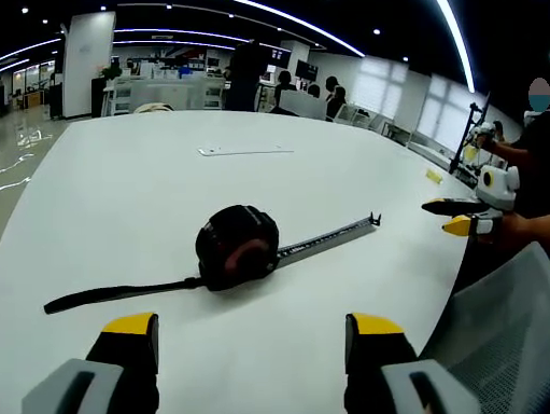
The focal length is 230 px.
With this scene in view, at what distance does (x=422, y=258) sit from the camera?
359 mm

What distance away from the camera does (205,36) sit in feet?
16.501

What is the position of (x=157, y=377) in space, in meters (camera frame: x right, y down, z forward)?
(-0.095, 0.141, 0.128)

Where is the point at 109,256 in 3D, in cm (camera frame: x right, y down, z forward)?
(-20.0, 5.8, 21.7)

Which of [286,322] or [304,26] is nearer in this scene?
[286,322]

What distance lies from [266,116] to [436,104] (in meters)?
5.616

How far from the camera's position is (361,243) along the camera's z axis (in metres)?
0.359

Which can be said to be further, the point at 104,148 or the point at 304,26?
the point at 304,26

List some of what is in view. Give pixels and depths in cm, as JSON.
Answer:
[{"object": "case", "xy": [239, 248], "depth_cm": 20.0}]

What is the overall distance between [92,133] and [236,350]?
80.1 centimetres

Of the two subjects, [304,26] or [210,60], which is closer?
[304,26]

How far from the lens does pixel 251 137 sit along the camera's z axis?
734 mm

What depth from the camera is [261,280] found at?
251 mm

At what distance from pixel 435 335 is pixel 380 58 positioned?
7.146 meters

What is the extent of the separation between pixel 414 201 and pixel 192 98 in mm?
1200

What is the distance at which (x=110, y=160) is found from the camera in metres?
0.416

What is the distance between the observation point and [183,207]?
13.15 inches

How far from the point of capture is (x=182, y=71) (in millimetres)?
4374
